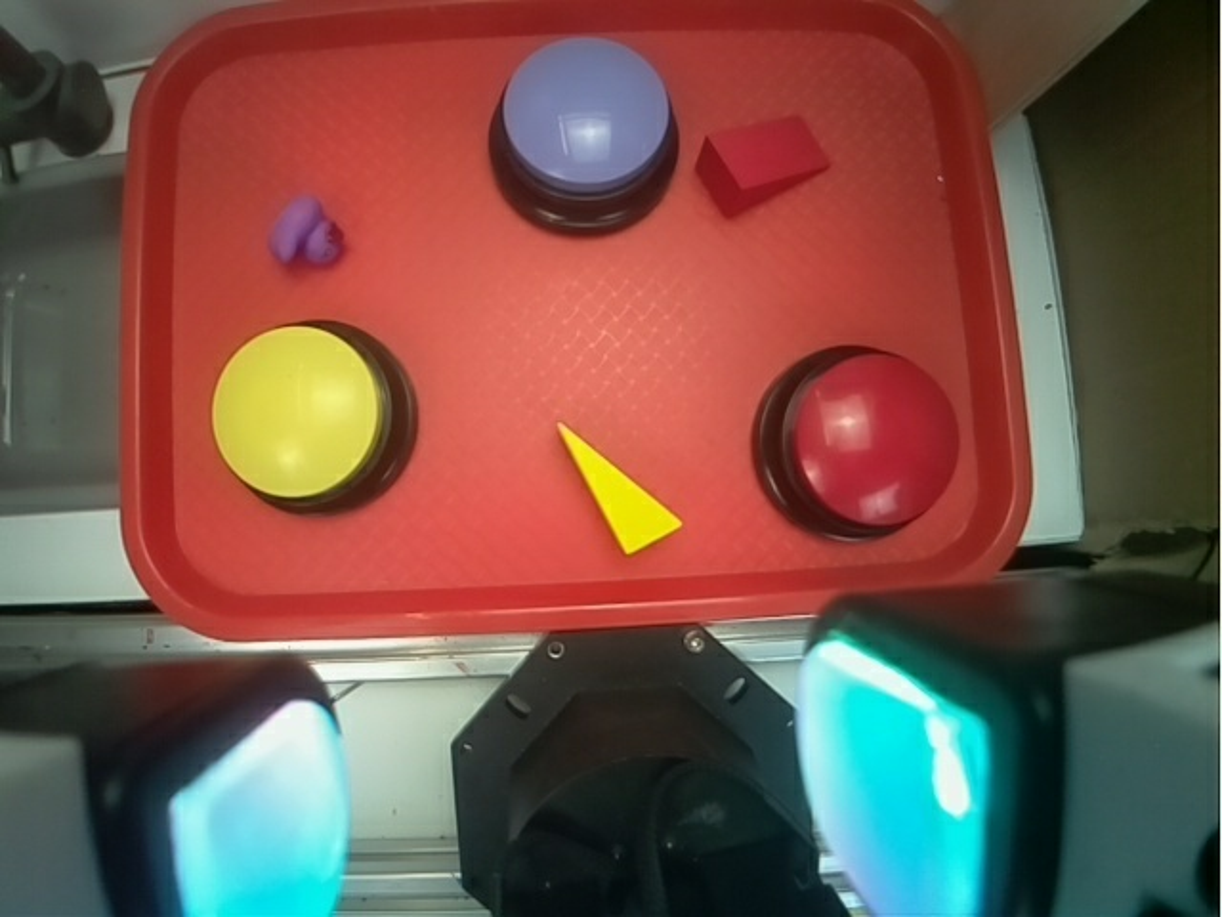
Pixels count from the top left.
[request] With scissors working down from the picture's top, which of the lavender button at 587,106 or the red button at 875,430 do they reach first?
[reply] The lavender button
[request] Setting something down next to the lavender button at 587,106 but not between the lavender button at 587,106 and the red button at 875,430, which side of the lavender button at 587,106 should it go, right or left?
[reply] Left
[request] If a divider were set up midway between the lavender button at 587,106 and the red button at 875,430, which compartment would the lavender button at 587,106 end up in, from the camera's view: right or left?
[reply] Left
